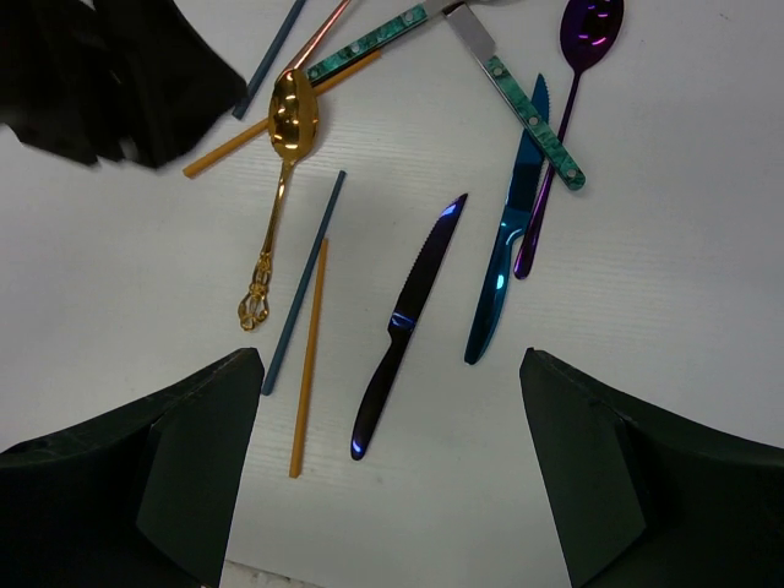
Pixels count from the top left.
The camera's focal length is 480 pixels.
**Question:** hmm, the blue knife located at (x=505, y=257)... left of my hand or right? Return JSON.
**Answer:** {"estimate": "right"}

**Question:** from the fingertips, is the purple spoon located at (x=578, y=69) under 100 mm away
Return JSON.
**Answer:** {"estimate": false}

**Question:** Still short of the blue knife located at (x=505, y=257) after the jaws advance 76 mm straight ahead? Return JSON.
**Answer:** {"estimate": true}

